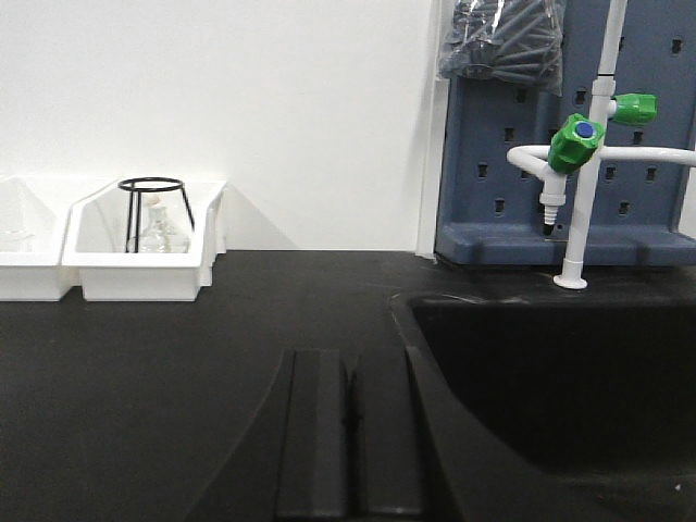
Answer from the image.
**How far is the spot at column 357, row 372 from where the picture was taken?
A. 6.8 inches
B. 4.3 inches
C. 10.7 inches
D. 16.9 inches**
B. 4.3 inches

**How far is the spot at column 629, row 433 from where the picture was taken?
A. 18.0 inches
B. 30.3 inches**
B. 30.3 inches

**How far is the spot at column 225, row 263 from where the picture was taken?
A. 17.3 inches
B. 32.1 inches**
B. 32.1 inches

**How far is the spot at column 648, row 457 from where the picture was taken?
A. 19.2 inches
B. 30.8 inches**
B. 30.8 inches

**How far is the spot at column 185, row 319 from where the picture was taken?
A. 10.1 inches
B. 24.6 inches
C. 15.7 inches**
B. 24.6 inches

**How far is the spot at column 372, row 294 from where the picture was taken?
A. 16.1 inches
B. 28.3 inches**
B. 28.3 inches

